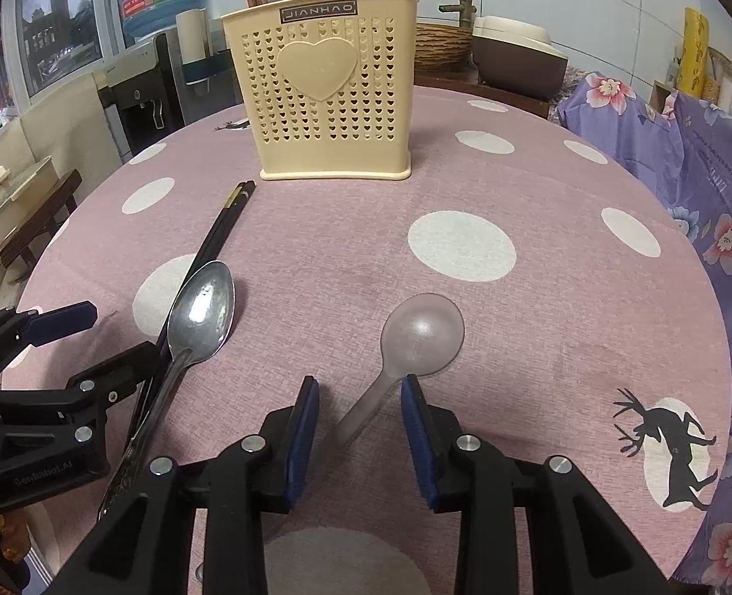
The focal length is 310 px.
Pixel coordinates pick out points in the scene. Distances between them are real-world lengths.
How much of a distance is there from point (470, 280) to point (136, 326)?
202 mm

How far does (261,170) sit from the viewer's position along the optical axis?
0.27 metres

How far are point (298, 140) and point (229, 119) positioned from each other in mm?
306

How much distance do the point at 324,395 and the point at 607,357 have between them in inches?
5.92

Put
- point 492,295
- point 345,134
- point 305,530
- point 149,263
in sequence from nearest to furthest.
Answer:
point 305,530 < point 492,295 < point 149,263 < point 345,134

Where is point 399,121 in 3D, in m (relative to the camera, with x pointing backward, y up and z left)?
(-0.207, 0.132, -0.026)

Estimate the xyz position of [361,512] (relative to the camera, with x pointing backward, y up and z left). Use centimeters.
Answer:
(-9.6, -7.9, 0.1)

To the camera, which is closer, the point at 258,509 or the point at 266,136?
the point at 258,509

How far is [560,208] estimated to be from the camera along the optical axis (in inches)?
8.74

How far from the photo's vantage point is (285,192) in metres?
0.24

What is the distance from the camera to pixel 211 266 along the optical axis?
0.15 m

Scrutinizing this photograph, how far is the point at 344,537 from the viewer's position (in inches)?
3.52

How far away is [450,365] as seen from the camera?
137 mm

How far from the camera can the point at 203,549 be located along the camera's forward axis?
81mm

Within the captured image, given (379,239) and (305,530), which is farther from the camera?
(379,239)

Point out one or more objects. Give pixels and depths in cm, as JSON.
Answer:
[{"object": "plastic spoon", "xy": [422, 341], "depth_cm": 13.6}, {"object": "worktop", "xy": [563, 302], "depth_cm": 15.7}, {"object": "holder", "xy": [328, 94], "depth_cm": 19.2}]

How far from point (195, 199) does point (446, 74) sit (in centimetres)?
71.5

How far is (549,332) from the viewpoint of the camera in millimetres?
145
